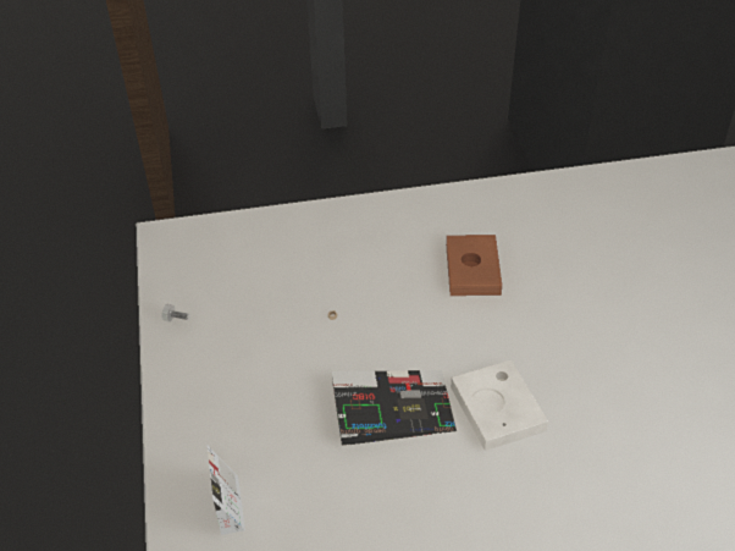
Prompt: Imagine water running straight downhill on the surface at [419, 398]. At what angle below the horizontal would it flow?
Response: ~10 deg

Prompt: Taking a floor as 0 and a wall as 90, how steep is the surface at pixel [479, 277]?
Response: ~0 deg

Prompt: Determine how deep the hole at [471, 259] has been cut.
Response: ~1.4 centimeters

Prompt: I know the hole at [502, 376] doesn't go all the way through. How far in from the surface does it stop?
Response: ~1.2 centimeters

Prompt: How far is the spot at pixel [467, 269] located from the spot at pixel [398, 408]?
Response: ~21.1 centimeters

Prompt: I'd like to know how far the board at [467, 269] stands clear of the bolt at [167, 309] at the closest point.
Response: ~29.2 centimeters

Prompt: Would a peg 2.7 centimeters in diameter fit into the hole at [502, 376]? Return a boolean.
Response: false

